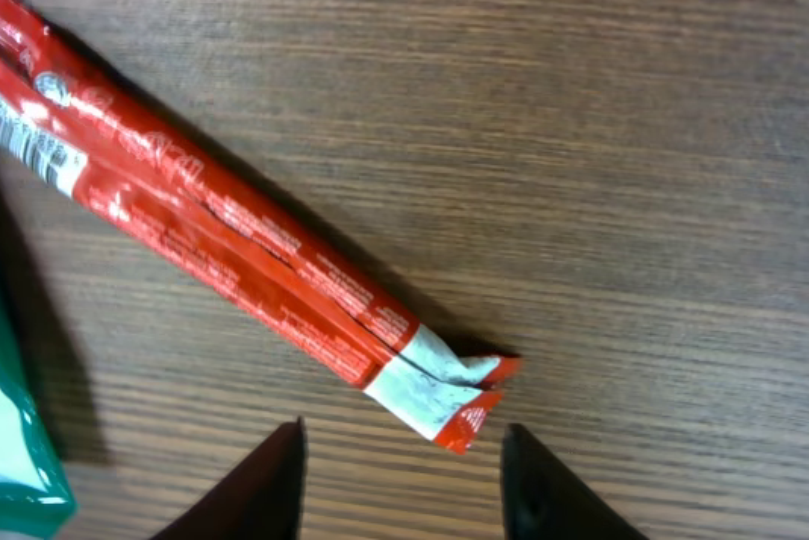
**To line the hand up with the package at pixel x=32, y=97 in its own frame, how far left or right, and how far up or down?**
left by 82 millimeters; up by 60 millimeters

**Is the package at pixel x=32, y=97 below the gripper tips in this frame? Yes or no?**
no

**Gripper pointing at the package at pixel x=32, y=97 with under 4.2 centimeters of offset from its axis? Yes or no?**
no

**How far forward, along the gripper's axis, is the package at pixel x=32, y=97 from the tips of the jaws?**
40 millimeters

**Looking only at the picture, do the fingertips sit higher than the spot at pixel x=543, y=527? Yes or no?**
yes

